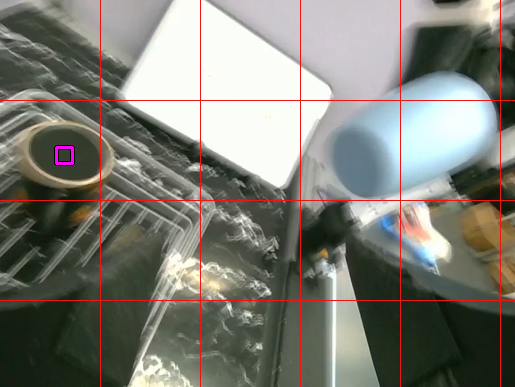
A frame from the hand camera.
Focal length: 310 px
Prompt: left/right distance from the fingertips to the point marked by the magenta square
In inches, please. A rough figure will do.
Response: Left: 10 in.

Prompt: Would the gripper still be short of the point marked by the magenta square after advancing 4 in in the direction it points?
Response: Yep.

